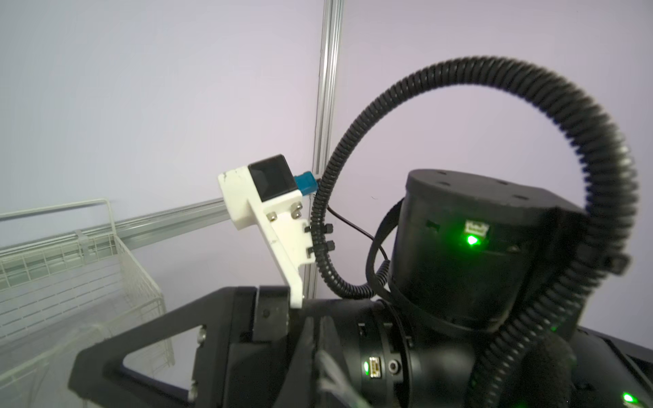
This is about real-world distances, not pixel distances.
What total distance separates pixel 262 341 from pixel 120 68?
1.116 ft

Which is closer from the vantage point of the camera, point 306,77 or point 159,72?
point 159,72

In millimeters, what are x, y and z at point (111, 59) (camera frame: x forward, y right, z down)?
(259, -238, -150)

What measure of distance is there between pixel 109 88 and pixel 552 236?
0.40m

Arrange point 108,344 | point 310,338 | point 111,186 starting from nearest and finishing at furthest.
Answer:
point 310,338 < point 108,344 < point 111,186

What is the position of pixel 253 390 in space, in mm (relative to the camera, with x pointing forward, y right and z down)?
(81, -24, 63)

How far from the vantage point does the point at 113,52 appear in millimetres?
259

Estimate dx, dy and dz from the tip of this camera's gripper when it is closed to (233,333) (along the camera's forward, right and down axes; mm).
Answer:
(12, -41, 8)

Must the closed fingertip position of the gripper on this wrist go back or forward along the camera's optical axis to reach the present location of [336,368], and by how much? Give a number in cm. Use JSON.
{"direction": "back", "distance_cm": 2.6}

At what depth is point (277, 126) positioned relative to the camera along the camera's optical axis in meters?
0.48

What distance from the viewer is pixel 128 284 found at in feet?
0.96

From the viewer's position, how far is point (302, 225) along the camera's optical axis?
0.505 ft

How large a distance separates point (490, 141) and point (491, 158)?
0.091 feet

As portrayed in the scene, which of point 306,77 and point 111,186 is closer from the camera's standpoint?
point 111,186

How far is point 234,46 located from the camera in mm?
367

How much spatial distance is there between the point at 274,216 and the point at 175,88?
0.943ft

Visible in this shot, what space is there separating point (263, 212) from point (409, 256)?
0.08 meters

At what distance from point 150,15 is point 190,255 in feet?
1.06

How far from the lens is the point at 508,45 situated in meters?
0.36

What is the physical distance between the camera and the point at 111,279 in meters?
0.31

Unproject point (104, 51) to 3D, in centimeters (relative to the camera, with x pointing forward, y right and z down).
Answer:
(25.4, -24.1, -15.5)

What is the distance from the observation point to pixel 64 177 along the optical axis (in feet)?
0.83

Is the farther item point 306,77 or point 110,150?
point 306,77

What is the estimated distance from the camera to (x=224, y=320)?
0.11 m

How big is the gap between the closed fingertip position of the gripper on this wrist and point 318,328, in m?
0.006

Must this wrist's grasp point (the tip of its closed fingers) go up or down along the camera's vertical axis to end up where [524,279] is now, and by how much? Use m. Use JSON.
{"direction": "up", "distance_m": 0.022}

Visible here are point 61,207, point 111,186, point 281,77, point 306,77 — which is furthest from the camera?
point 306,77
